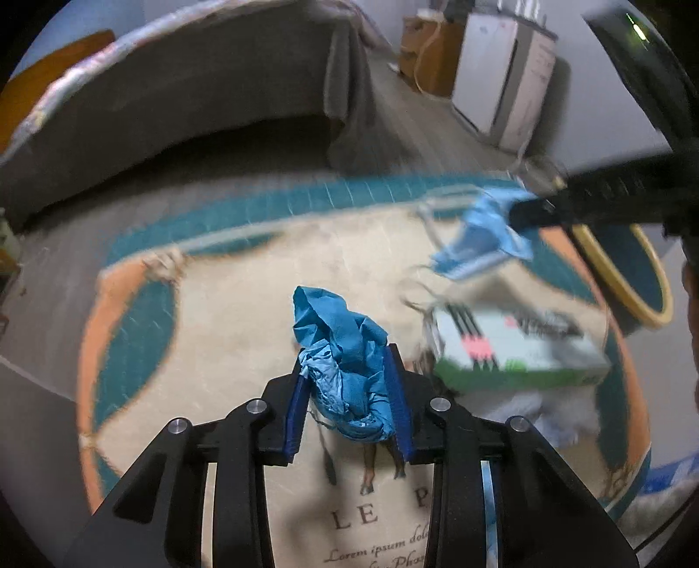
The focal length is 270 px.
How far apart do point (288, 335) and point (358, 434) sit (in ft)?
0.29

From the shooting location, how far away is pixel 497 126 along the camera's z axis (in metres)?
0.77

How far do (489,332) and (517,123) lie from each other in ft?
3.51

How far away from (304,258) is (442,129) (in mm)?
1004

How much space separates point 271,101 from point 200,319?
602mm

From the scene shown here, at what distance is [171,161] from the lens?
709 mm

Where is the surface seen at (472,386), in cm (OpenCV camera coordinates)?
(6.0, 4.7, 11.5)

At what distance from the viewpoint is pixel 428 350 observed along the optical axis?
170mm

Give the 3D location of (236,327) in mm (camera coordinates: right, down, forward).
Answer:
(-78, 26, 172)

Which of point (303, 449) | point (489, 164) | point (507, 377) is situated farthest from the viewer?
point (489, 164)

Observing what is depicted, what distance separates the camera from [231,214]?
0.22 m

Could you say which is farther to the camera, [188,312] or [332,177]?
[332,177]

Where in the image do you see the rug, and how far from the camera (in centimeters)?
(227, 306), 17.9 centimeters

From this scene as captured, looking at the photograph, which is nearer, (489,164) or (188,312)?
(188,312)

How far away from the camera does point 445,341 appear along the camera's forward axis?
0.13 m

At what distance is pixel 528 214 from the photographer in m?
0.12

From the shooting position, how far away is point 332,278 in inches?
7.71

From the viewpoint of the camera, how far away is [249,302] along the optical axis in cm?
18.2
